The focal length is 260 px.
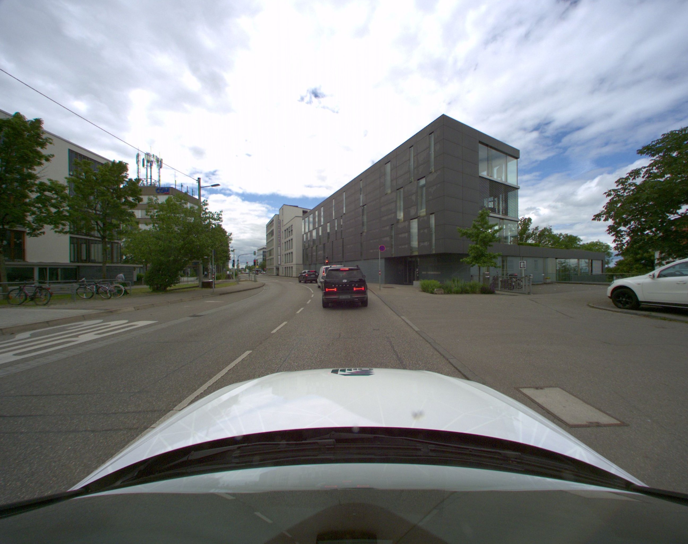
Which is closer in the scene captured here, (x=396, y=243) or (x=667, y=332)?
(x=667, y=332)

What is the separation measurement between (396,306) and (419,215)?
13964 mm

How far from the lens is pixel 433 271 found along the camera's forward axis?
24748 millimetres

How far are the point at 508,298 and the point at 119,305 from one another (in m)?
17.9

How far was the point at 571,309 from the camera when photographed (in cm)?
946

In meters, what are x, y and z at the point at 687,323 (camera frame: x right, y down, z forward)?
(8.82, 1.37, 6.71)

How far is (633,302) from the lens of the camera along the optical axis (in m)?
8.71

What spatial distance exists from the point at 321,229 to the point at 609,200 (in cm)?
3722

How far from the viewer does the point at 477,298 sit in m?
12.7

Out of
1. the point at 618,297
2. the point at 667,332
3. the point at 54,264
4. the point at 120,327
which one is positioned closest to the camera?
the point at 667,332

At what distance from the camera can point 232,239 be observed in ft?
65.5

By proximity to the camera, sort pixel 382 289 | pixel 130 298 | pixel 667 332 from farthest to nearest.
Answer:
1. pixel 382 289
2. pixel 130 298
3. pixel 667 332

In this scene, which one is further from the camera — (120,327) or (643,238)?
(643,238)

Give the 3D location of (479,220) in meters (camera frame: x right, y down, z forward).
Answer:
(8.48, -3.23, 16.71)

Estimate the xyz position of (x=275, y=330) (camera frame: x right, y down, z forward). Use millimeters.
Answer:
(-1903, 1547, 6690)

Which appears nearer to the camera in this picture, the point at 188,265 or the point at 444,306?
the point at 444,306

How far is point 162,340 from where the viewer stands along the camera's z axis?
6.09 m

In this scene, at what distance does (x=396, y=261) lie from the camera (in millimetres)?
27834

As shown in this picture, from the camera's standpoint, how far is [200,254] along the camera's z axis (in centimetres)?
1783

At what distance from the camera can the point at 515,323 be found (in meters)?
6.90

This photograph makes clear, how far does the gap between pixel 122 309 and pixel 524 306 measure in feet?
51.4

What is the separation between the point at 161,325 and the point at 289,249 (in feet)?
202

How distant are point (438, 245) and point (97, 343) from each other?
1930 centimetres
